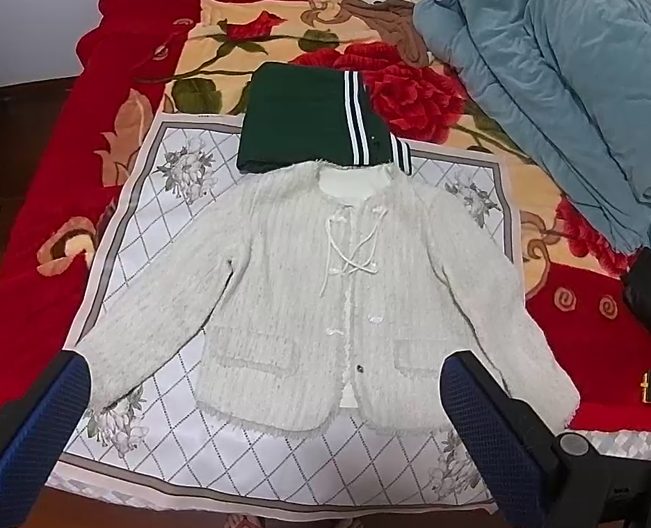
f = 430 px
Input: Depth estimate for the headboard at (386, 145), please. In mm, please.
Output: This photo doesn't show any headboard.
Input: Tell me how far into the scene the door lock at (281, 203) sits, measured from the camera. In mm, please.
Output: I can't spot any door lock.
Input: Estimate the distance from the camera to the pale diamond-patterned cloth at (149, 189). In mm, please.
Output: 816 millimeters, roughly.
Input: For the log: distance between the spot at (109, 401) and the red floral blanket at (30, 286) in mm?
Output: I'd say 295 millimeters.
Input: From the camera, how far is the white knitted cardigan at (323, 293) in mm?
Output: About 737 millimeters.
